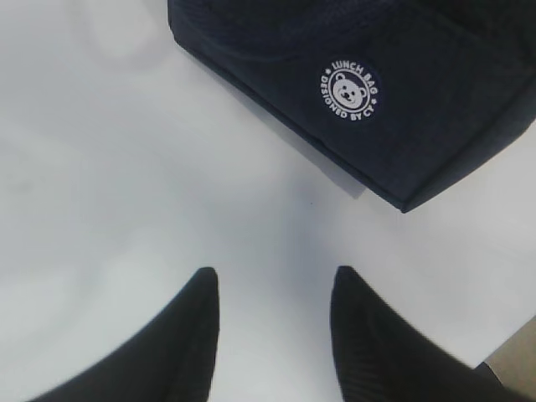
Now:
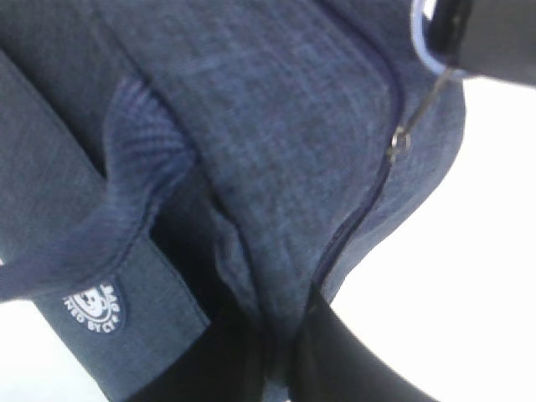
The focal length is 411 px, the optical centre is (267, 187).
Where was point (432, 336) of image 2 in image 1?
out of view
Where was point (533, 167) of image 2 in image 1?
out of view
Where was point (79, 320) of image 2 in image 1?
[344, 113]
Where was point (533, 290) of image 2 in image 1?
out of view
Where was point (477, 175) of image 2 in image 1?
out of view
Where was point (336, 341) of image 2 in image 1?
on the gripper
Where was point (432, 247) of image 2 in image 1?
out of view
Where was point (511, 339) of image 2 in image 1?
out of view
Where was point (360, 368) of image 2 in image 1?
on the gripper
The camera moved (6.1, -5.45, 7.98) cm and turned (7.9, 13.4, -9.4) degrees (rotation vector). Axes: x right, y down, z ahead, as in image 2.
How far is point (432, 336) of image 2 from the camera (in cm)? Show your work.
In image 1: out of view, so can't triangulate
Depth by eye ≈ 31.5 cm
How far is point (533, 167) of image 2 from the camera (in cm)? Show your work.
In image 1: out of view, so can't triangulate
Depth by eye ≈ 44.7 cm
